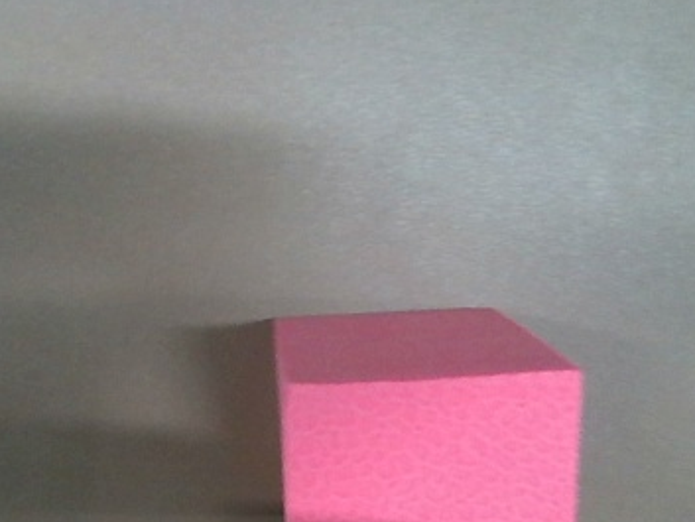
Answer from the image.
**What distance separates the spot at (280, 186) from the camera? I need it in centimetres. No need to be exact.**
The depth is 20 centimetres.

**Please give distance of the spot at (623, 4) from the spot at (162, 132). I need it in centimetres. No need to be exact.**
12 centimetres or so.

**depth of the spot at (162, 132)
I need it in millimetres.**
That's 194 millimetres.

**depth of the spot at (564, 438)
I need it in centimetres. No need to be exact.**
I'd estimate 16 centimetres.

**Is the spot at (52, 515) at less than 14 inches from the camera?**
yes

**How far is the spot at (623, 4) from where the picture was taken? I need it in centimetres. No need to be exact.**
Close to 20 centimetres.

